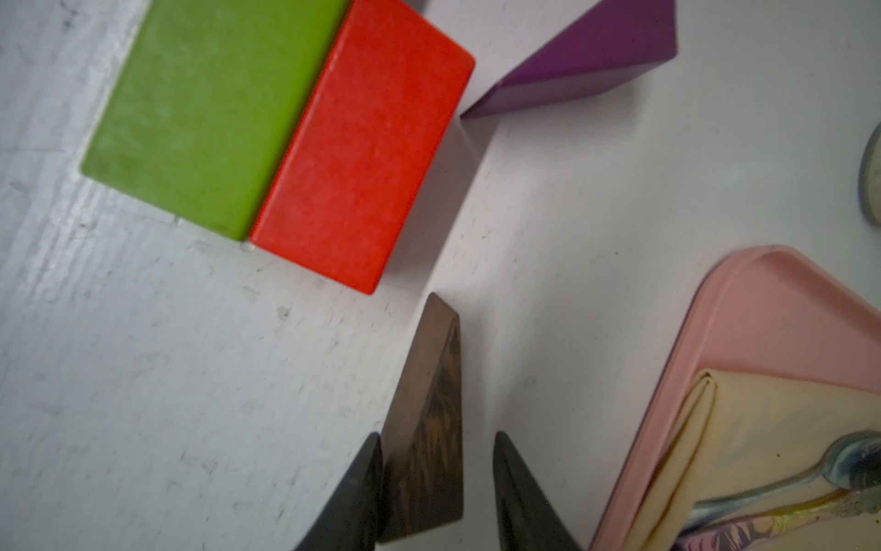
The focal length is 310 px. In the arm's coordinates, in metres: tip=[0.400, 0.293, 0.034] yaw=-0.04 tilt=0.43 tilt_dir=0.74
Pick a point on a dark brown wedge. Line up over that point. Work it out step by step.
Dark brown wedge: at (424, 420)
Spot straight below the gripper: (440, 449)
Gap right in the picture ≈ -0.007 m
Gap up in the picture ≈ 0.016 m
Picture right, in the arm's axes = (cos(yaw), sin(yaw)) = (cos(-0.04), sin(-0.04)) = (0.999, -0.040)
Picture up, in the arm's axes = (-sin(yaw), cos(yaw)) = (0.040, 0.999)
Move = gap right * picture right + gap up * picture up = -0.007 * (0.999, -0.040) + 0.016 * (0.040, 0.999) = (-0.006, 0.016) m
New position = tip + move = (0.400, 0.293) + (-0.006, 0.016) = (0.394, 0.309) m
Length of the move = sqrt((-0.006)^2 + 0.016^2) = 0.017 m
Lined up already (within 0.02 m)? 0.017 < 0.02, so yes
